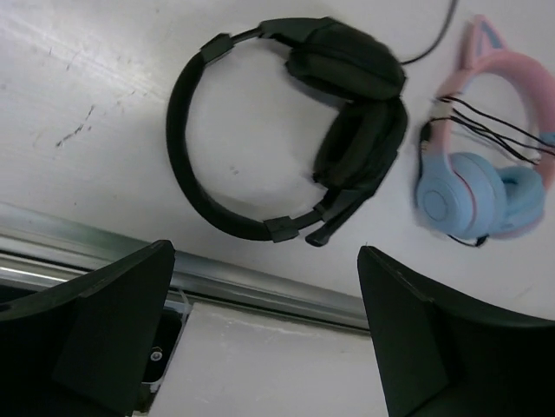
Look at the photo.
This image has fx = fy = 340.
[request] which way does the earcup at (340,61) need to move to get to the pink-and-blue cat-ear headphones? left or right?
[reply] right
[request] With the padded headband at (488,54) as the goal, is the required motion of the earcup to the left or to the right in the image?
[reply] right
[request] Vertically in the frame, which direction is the pink-and-blue cat-ear headphones from the earcup: down or up?
[reply] down
